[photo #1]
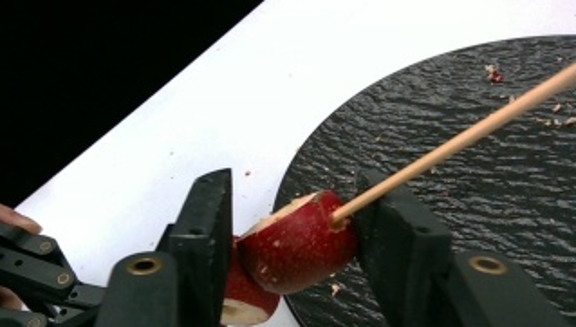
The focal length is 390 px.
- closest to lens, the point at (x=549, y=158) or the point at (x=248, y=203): the point at (x=549, y=158)
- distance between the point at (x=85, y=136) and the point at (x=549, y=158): 64.0 centimetres
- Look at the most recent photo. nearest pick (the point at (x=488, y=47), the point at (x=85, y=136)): the point at (x=488, y=47)
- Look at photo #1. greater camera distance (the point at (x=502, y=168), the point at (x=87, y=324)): the point at (x=502, y=168)
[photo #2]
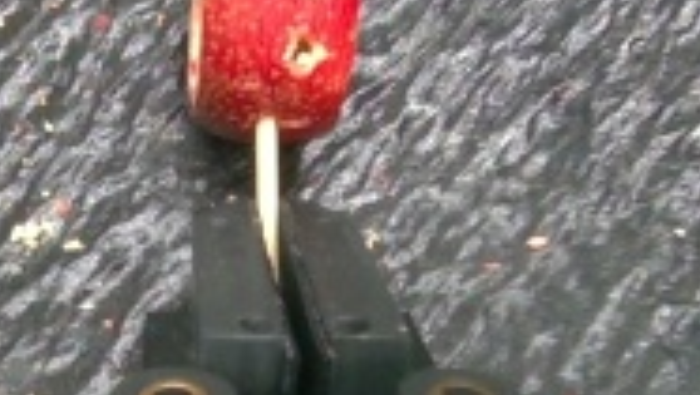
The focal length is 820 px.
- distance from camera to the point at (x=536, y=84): 13.4 centimetres
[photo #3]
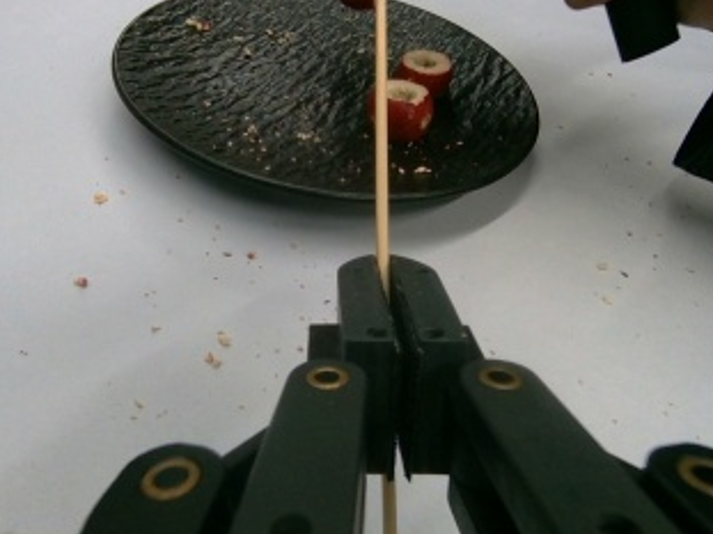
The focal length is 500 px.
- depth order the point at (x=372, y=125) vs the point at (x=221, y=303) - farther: the point at (x=372, y=125)
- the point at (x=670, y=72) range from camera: 37.8 centimetres
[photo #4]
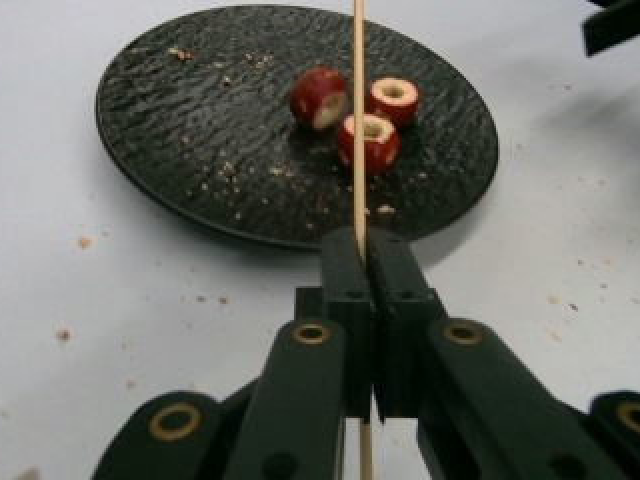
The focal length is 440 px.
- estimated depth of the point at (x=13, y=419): 13.6 centimetres
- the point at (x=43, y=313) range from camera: 15.9 centimetres
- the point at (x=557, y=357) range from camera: 18.0 centimetres
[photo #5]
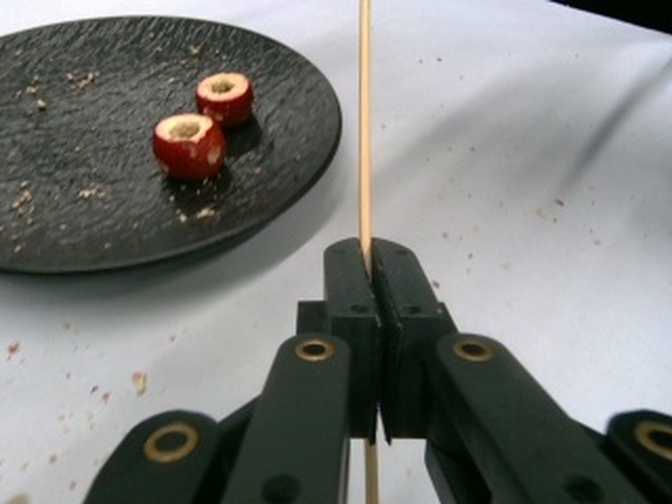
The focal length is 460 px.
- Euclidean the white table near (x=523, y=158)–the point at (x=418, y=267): 19.1 centimetres
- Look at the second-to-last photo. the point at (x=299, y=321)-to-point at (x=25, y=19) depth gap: 20.3 centimetres
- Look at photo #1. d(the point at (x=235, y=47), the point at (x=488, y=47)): 30.5 centimetres
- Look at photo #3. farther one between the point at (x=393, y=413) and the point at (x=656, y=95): the point at (x=656, y=95)
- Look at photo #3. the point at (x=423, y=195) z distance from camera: 19.2 centimetres
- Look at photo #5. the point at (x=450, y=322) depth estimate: 7.8 centimetres
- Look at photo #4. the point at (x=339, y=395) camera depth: 5.8 centimetres
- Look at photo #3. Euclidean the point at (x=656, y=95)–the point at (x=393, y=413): 35.8 centimetres
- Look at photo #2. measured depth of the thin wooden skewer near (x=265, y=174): 9.8 centimetres
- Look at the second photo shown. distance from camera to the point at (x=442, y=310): 11.9 centimetres
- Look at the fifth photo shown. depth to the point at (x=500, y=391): 6.2 centimetres
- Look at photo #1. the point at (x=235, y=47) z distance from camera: 47.8 centimetres
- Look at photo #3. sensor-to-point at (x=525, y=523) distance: 5.3 centimetres
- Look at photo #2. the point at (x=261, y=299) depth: 8.3 centimetres
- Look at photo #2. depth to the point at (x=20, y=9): 12.3 centimetres
